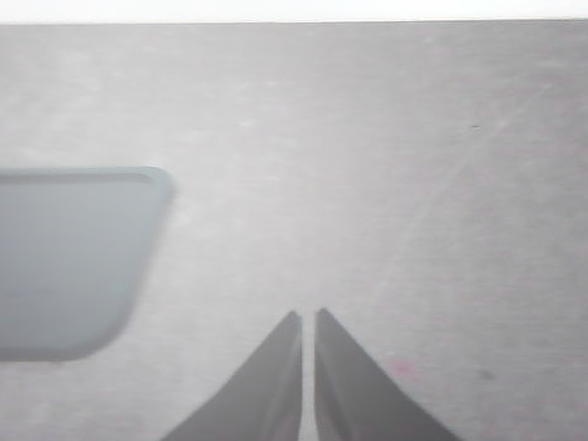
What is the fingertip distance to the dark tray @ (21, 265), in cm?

24.7cm

